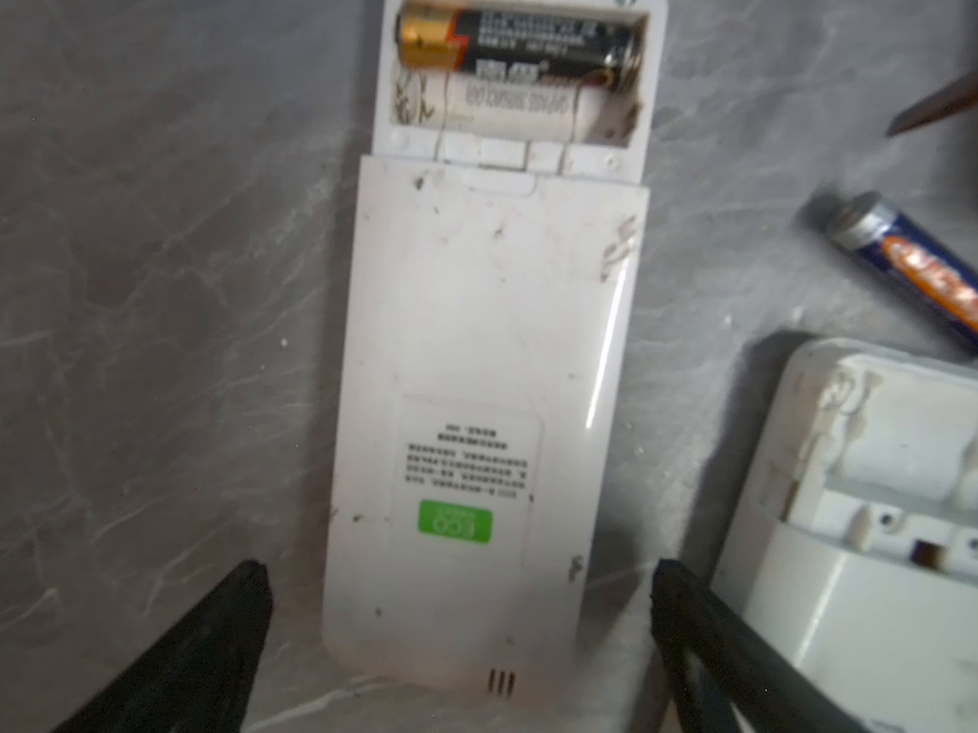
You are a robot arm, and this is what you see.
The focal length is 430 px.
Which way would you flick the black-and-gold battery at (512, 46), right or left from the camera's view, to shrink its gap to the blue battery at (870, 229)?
right
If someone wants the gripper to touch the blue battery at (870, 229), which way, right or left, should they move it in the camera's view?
right
